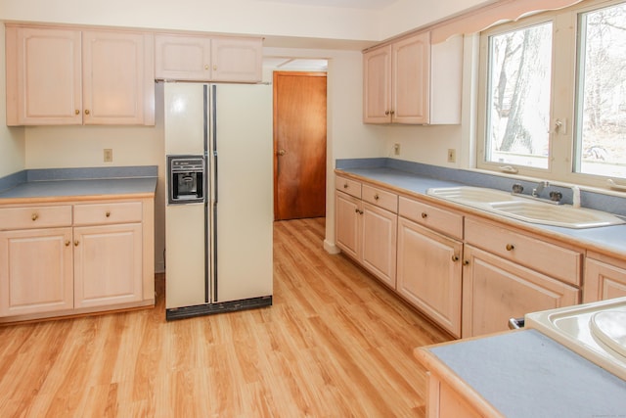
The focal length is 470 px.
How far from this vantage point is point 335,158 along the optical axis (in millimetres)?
4590

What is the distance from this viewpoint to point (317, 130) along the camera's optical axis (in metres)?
6.46

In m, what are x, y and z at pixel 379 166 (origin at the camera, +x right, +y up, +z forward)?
(0.66, 0.42, 4.71)

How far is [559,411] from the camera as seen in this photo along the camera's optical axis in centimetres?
73

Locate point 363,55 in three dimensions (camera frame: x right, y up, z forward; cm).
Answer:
(48, 147, 451)

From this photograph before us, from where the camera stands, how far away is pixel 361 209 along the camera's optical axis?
4066 millimetres

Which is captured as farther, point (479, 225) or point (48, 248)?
point (48, 248)

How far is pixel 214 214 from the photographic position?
3258 mm

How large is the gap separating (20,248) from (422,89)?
9.81 feet

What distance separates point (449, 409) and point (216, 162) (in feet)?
8.50

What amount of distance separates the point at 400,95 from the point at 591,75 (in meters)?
1.55

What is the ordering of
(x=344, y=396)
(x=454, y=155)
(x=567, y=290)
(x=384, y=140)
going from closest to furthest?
(x=567, y=290), (x=344, y=396), (x=454, y=155), (x=384, y=140)

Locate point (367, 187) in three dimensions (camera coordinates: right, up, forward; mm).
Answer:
(452, 179, 3928)

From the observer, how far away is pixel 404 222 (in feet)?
10.8

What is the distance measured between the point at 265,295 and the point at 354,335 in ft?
2.56

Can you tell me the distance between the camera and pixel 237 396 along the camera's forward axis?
2316 mm

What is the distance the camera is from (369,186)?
153 inches

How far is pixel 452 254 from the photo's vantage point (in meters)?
2.74

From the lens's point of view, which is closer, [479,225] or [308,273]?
[479,225]

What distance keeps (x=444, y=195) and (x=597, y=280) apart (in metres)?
1.43

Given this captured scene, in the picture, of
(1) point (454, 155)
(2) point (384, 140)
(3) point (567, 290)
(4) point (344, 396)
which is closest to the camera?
(3) point (567, 290)

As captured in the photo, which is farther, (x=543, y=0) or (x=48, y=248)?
(x=48, y=248)

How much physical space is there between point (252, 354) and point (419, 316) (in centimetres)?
122
